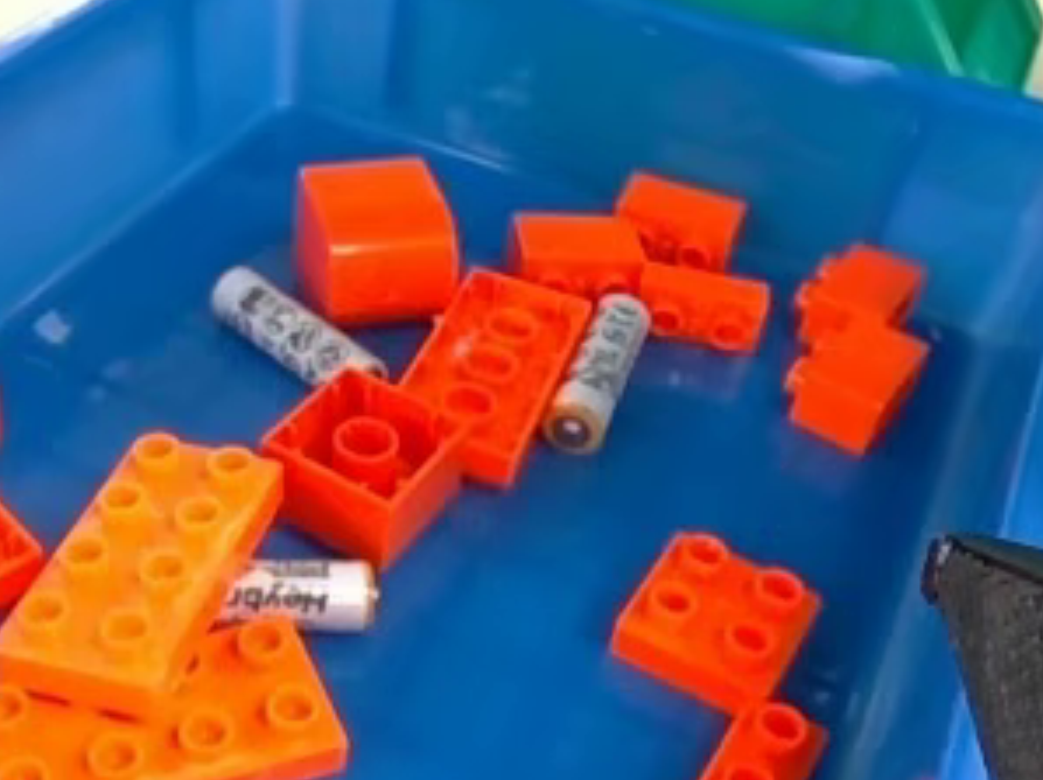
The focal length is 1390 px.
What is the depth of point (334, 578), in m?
0.24
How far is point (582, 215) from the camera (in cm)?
35.4
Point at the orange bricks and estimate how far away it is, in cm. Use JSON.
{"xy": [131, 568], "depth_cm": 23.4}
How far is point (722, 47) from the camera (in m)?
0.33
